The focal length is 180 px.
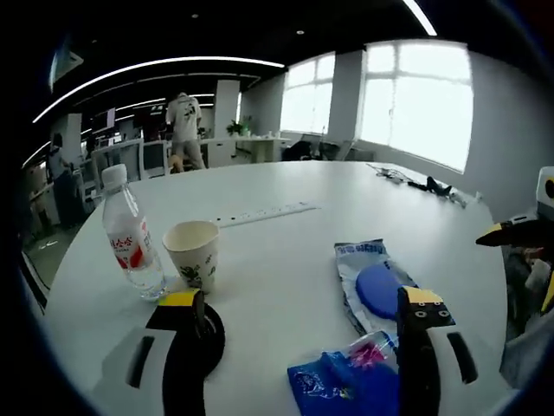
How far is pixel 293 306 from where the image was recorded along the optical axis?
8.32 inches

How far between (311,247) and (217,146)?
114.08 inches

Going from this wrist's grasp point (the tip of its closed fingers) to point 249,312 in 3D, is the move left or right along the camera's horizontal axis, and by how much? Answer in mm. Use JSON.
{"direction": "left", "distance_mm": 52}

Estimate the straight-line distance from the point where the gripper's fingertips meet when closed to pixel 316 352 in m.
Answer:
0.104

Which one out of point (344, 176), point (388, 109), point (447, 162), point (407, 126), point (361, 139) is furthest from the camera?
point (361, 139)

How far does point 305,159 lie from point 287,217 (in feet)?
7.060

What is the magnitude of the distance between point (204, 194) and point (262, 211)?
223 mm

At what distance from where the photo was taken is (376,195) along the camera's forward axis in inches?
25.44

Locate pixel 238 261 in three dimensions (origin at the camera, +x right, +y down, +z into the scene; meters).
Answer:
(-0.091, 0.076, 0.279)

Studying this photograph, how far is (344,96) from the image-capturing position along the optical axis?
8.205 ft

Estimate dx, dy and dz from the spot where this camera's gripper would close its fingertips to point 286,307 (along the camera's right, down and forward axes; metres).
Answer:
(-0.007, 0.066, 0.085)

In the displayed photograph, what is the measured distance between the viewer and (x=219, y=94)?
4.224m

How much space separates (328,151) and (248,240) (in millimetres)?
2624

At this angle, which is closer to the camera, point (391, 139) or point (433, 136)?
point (433, 136)

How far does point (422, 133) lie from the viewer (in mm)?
1753

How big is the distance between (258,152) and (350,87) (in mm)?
2130

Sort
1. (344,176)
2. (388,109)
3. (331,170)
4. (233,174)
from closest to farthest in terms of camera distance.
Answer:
(233,174) → (344,176) → (331,170) → (388,109)

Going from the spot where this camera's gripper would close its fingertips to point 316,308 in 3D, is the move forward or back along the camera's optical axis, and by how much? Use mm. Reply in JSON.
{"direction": "forward", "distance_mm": 87}

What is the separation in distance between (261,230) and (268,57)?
15.425 feet

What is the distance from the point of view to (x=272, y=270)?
0.878 feet

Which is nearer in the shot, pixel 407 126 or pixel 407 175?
pixel 407 175

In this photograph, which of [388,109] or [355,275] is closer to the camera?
[355,275]

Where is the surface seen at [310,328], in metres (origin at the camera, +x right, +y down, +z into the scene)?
(0.018, 0.133, 0.183)

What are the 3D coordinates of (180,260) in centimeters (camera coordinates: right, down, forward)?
(-12.8, 5.2, 17.2)

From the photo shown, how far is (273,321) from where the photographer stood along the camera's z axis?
0.188m

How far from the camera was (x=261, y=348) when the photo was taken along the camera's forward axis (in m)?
0.153

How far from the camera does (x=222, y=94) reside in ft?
14.019
